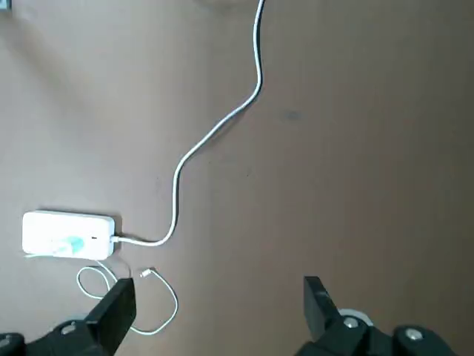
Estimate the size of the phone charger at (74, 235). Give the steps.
Physical size ≈ 18.6 cm
Opposite edges: (22, 231), (110, 238)
Size in the image = √((110 − 22)² + (238 − 231)²) = 88 px
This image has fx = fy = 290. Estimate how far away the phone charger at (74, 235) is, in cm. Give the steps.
Depth = focal length × physical size ÷ size in the image = 290 × 18.6 ÷ 88 = 61.3 cm
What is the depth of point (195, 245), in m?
0.62
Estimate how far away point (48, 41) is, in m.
0.59
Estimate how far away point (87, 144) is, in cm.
60.8
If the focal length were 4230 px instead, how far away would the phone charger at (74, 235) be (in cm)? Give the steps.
Depth = focal length × physical size ÷ size in the image = 4230 × 18.6 ÷ 88 = 894.1 cm
